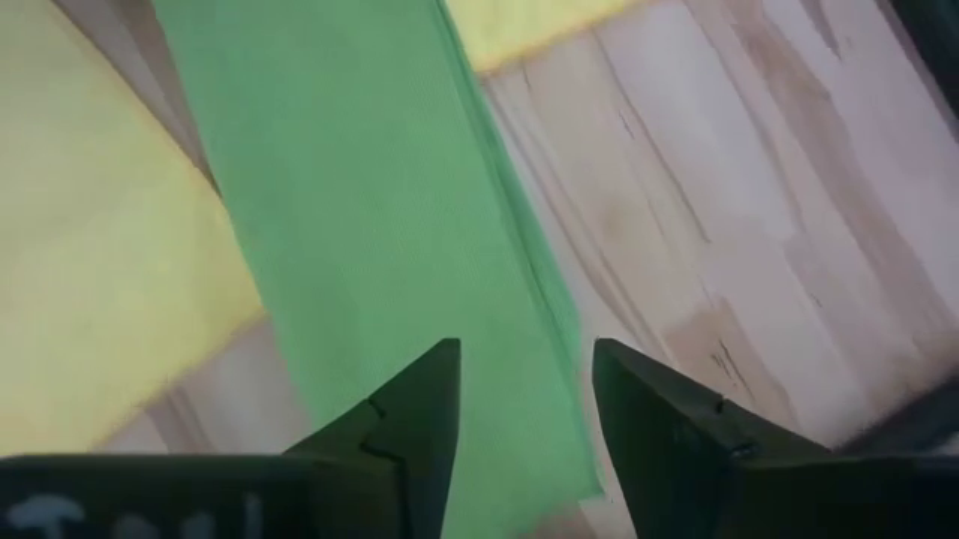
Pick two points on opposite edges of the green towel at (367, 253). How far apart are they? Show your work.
Real span ≈ 15.1 cm
Edges: (263, 296), (521, 192)
Apparent span = √((521 − 263)² + (296 − 192)²) = 278 px
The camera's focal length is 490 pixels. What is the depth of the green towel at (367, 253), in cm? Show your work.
Depth = focal length × real span / apparent span = 490 × 15.1 / 278 = 26.6 cm
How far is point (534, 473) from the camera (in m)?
0.265
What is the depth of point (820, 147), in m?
0.286
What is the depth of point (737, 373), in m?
0.277
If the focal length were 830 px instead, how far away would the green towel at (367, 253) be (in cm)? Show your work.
Depth = focal length × real span / apparent span = 830 × 15.1 / 278 = 45.1 cm
